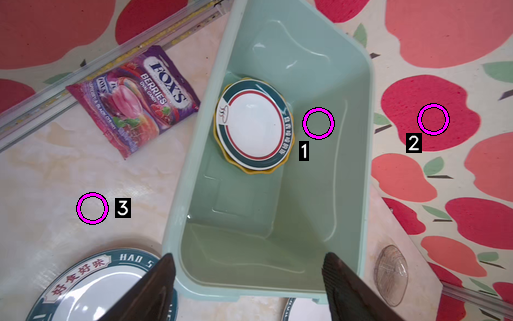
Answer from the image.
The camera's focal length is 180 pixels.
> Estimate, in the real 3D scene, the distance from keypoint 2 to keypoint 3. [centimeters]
65.5cm
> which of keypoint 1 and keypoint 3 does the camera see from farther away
Probably keypoint 1.
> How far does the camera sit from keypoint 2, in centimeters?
I'd say 40.2cm.
